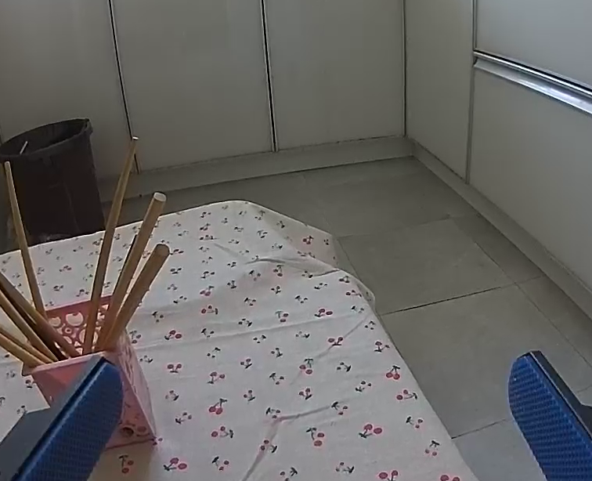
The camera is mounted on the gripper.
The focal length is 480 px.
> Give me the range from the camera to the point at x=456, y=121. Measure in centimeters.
Roughly 110.6 centimeters.
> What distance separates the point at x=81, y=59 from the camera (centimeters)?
Around 114.3 centimeters.
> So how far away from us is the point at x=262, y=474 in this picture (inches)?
Approximately 12.8 inches.
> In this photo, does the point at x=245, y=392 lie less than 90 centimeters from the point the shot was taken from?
yes
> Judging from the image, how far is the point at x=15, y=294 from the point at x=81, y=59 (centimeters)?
roughly 104.0 centimeters
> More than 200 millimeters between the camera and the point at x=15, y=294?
yes
